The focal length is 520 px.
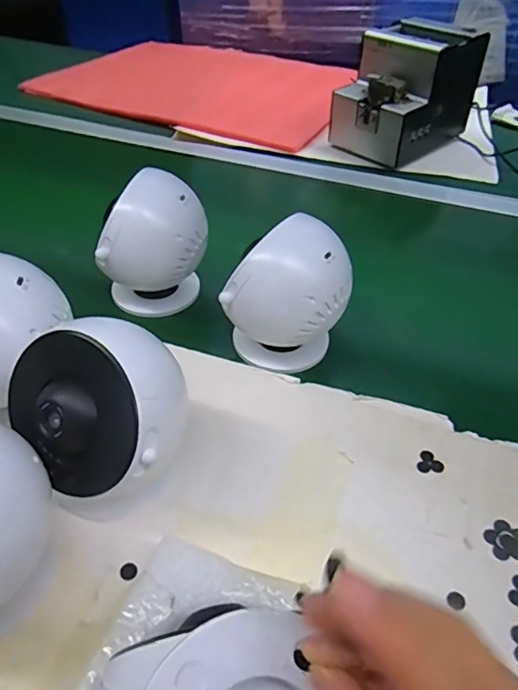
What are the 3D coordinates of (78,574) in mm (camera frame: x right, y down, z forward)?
(-110, 140, 315)

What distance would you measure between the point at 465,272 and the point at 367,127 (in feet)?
2.047

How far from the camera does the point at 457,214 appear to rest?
1.178m

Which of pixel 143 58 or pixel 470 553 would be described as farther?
pixel 143 58

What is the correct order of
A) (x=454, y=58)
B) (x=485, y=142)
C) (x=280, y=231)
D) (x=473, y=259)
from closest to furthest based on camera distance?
(x=280, y=231) → (x=454, y=58) → (x=485, y=142) → (x=473, y=259)

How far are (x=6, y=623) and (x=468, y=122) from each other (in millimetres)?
858

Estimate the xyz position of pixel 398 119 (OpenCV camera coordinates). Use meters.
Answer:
(0.186, -0.301, 0.690)

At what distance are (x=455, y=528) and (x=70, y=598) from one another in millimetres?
246

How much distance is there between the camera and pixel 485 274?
1.207 metres

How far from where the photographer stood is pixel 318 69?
1.060 m

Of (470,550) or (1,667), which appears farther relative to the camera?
(470,550)

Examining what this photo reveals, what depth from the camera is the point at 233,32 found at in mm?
1087

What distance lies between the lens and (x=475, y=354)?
1.275 m

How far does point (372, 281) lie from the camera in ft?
4.233

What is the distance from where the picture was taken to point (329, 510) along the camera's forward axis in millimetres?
350

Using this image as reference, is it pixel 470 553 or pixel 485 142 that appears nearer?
pixel 470 553

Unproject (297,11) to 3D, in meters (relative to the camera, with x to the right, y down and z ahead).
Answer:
(0.075, -0.656, 1.015)

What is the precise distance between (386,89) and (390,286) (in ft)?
2.129

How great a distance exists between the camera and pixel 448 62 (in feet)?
2.217

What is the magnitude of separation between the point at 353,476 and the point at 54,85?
2.963 ft

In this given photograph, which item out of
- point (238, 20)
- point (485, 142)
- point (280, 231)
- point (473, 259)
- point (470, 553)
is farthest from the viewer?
point (473, 259)

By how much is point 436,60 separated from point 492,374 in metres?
0.805

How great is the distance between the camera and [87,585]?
31.2 cm
